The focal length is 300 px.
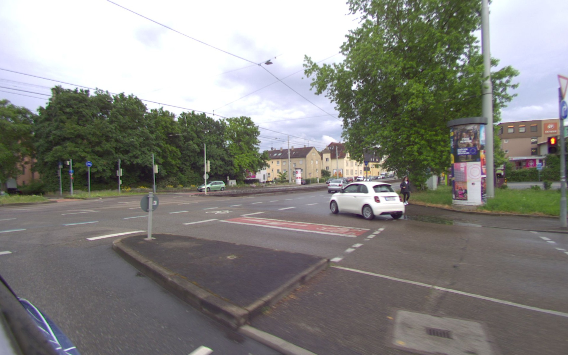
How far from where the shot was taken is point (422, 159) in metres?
17.9

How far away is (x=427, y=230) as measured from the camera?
930cm

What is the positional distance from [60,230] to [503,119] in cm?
2102

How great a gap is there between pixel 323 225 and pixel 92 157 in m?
34.2

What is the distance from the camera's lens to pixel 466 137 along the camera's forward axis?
1329 centimetres

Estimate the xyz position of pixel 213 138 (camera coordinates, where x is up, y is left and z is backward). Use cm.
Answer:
(686, 1211, -5425)

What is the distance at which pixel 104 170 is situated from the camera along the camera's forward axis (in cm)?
3540

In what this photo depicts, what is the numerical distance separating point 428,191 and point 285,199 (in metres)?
10.3

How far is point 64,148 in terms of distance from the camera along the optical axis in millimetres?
34355

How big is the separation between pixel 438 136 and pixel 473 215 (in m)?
6.93

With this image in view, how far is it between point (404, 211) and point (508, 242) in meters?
3.68

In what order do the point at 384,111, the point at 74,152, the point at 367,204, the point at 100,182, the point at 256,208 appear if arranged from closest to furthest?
1. the point at 367,204
2. the point at 256,208
3. the point at 384,111
4. the point at 74,152
5. the point at 100,182

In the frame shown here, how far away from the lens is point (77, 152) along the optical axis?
33.3m

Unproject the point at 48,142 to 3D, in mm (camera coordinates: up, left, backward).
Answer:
(3959, 27287, -34843)

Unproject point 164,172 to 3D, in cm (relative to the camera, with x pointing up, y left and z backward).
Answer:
(50, 1675, -4277)

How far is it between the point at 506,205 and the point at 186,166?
45.2 m

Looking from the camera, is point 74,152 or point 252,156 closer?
point 74,152

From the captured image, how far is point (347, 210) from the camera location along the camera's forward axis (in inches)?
506

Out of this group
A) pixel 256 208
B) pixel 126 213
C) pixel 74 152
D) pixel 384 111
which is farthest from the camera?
pixel 74 152

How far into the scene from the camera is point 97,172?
3393 centimetres

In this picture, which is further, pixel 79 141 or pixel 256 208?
pixel 79 141

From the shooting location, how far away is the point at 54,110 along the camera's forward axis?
120ft

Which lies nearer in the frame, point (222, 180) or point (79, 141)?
point (79, 141)
